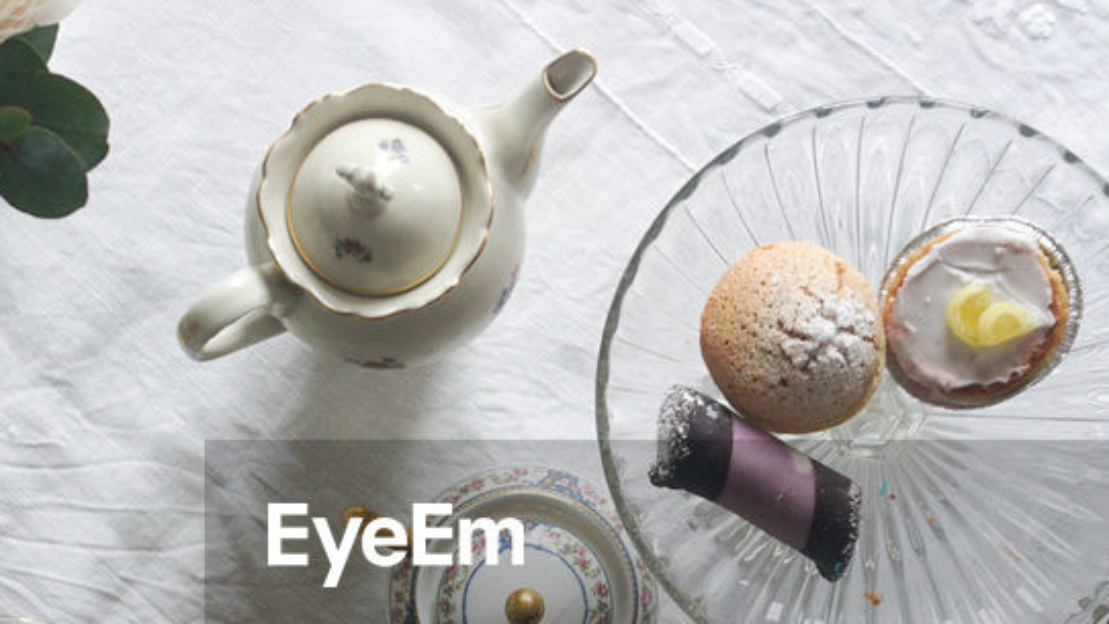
### What is the distance between the camera and the glass cake stand? Reply in plain English.
I'd say 0.897 m.

### What's the camera's distance to the sugar bowl with lid? Reply in plain English.
Its depth is about 0.885 m.

### Checking: how far is the white porcelain teapot from my camera right now? Reply in plain English.
Approximately 0.811 m.

### What depth would a depth sensor at the camera report for the point at (166, 148)? Reply in plain English.
Somewhere near 0.961 m.

### Tell me how far into the scene the point at (966, 150) sits, measured from the camera. Reply in plain English.
It's roughly 0.901 m from the lens.

### what is distance of the point at (191, 23) to the camera
Reply in plain English.
Somewhere near 0.962 m.

### Report the depth value at the point at (751, 465). Reply in plain English.
About 0.820 m.

